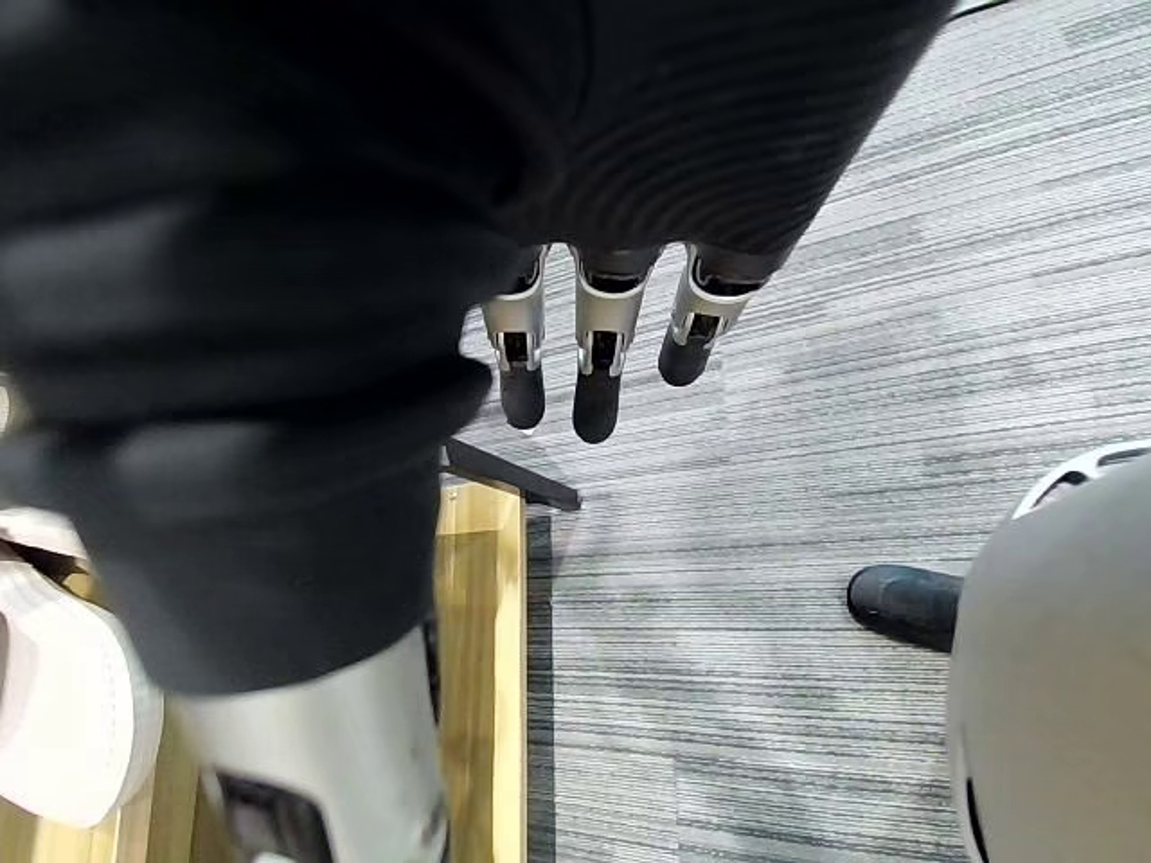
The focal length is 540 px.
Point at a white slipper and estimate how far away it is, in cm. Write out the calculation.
Position in the image: (81, 711)
Edge pixels: (80, 599), (80, 826)
Size in the image = 826 - 599 = 227 px
True size ~ 10.3 cm
Depth = focal length * true size / size in the image = 540 * 10.3 / 227 = 24.5 cm
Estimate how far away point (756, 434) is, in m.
0.59
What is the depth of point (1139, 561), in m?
0.15
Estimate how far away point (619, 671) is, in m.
0.61
